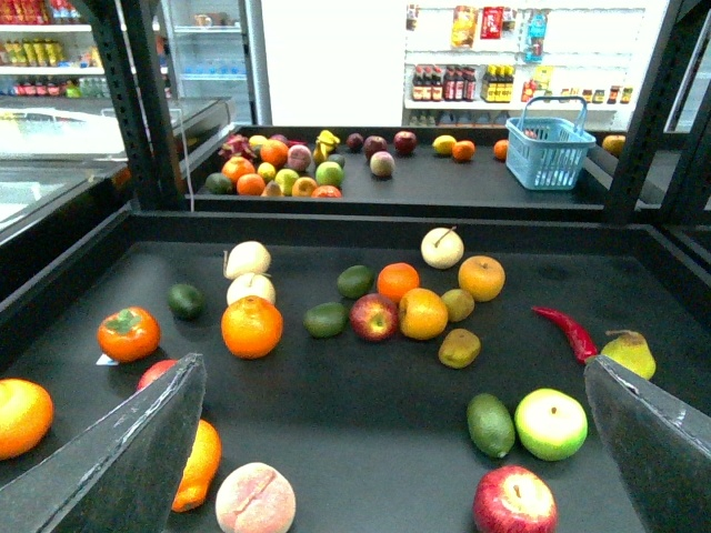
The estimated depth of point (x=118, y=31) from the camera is 90.6 cm.
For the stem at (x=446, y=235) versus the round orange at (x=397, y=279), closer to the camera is the round orange.
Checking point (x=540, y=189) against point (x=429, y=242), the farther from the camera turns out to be point (x=540, y=189).
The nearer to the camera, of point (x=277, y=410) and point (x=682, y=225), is point (x=277, y=410).
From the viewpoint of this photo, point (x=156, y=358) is 71.3 cm away.
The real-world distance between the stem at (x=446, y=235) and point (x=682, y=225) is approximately 54.2 cm.
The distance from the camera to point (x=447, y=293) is 77.9 cm.
